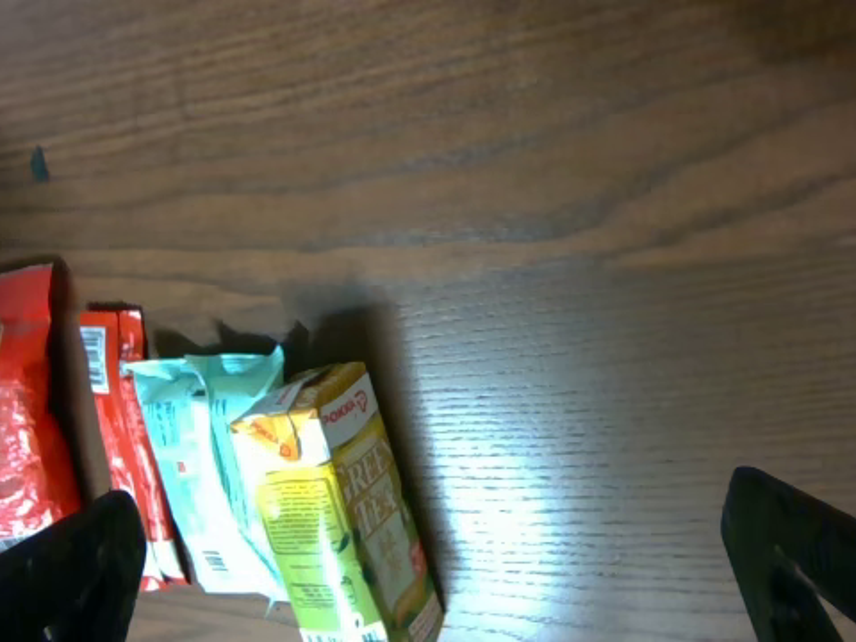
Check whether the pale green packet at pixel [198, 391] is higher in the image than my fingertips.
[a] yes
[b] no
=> a
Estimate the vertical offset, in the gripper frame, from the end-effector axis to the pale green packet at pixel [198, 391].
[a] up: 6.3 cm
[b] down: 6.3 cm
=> b
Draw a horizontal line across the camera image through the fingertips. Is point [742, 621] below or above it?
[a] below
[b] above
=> a
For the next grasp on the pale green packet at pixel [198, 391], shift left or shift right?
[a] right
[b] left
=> b
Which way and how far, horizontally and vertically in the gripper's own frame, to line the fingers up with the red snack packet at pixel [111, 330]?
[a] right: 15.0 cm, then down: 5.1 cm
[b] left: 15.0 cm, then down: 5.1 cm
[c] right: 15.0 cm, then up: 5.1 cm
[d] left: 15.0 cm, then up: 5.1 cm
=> b
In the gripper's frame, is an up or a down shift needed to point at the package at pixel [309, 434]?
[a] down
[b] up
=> a
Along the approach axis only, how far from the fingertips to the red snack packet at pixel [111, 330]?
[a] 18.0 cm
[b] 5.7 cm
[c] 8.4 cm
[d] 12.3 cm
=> a
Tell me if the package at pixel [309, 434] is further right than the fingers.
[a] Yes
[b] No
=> b
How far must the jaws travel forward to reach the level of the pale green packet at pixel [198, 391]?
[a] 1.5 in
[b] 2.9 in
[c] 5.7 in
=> c
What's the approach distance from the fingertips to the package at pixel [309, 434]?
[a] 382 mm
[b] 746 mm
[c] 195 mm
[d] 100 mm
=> d
